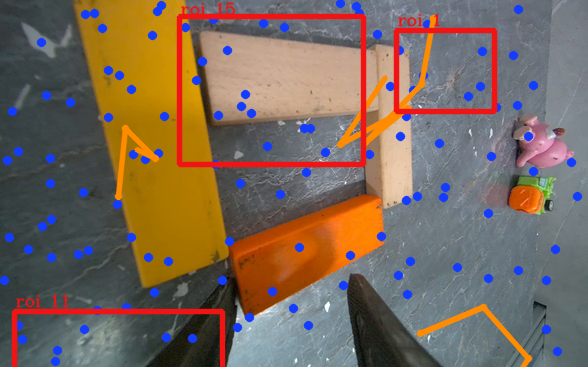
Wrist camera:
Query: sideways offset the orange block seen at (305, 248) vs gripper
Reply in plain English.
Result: With respect to the gripper tips, the lateral displacement of the orange block seen at (305, 248) is 0.6 centimetres right.
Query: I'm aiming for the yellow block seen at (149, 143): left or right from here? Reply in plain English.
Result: To line up with the yellow block seen at (149, 143), the gripper must shift left.
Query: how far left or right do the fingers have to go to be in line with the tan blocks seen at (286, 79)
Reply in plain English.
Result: Lining my fingers up with the tan blocks seen at (286, 79) takes a sideways move of 0.3 centimetres left.
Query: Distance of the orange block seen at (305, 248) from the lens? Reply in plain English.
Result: The distance from the camera to the orange block seen at (305, 248) is 10.0 centimetres.
